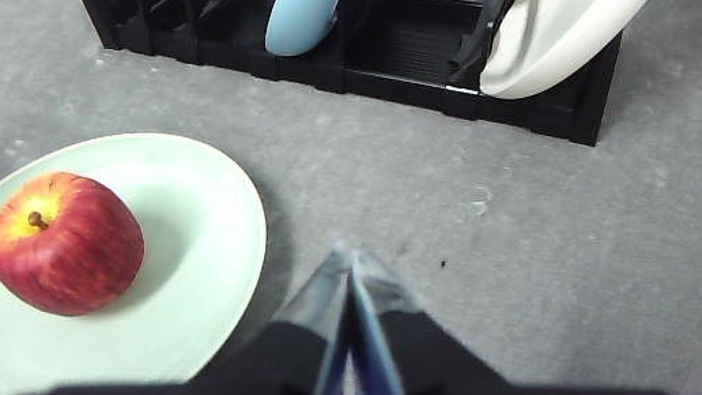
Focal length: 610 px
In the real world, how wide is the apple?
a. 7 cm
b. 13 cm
a

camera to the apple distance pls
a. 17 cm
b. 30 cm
b

